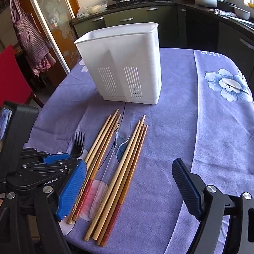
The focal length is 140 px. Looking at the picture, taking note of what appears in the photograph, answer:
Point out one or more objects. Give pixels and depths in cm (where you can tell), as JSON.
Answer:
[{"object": "fork", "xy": [79, 140], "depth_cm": 27.0}, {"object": "red chair", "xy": [6, 75]}]

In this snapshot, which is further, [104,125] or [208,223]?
[104,125]

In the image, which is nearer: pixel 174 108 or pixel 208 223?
pixel 208 223

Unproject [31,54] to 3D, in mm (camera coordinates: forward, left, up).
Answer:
(916, 880, 664)

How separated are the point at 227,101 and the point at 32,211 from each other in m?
0.357

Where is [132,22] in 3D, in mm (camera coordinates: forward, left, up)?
(1223, -66, 1166)

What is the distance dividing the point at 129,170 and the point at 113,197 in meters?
0.050

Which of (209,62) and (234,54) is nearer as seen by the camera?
(209,62)

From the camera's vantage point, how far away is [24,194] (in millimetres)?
98

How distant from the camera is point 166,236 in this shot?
0.469ft

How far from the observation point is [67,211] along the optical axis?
0.071 meters

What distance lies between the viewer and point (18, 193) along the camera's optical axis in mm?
94

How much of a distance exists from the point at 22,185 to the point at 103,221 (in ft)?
0.427

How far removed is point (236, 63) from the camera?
57.9 cm

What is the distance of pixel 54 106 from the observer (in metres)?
0.367

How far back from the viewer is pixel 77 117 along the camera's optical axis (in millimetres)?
311

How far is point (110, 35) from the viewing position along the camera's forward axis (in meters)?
0.171

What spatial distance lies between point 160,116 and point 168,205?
16.2 centimetres
